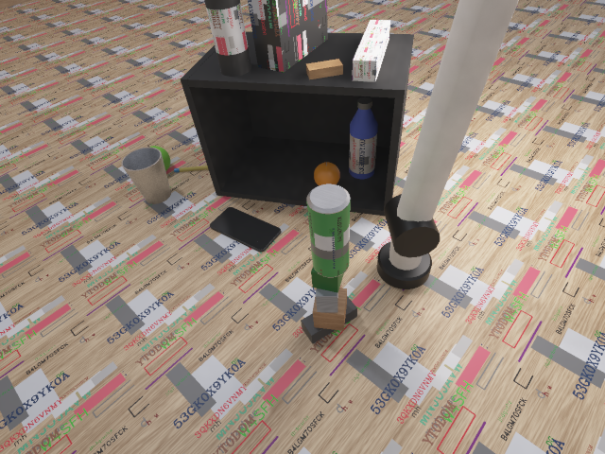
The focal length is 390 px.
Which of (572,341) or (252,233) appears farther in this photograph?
(252,233)

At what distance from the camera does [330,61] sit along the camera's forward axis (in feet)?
2.31

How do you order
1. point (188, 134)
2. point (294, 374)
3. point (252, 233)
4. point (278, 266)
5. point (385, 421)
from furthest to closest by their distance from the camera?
1. point (188, 134)
2. point (252, 233)
3. point (278, 266)
4. point (294, 374)
5. point (385, 421)

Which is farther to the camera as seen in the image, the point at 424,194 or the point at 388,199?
the point at 388,199

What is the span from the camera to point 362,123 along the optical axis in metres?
0.83

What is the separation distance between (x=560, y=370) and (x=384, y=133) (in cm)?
63.0

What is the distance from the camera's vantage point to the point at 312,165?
980 mm

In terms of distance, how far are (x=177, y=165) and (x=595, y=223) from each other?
39.05 inches

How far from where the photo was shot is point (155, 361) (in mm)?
659

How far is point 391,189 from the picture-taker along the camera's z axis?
2.623 feet

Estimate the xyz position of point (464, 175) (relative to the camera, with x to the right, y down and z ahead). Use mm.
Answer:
(392, -125, 933)

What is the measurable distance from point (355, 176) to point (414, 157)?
37.0cm

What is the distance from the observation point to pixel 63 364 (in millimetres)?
668

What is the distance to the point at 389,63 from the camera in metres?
0.72

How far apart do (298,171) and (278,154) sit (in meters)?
0.10

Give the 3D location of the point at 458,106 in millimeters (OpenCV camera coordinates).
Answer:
(192, -148, 475)

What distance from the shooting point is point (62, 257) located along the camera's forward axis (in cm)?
84.5
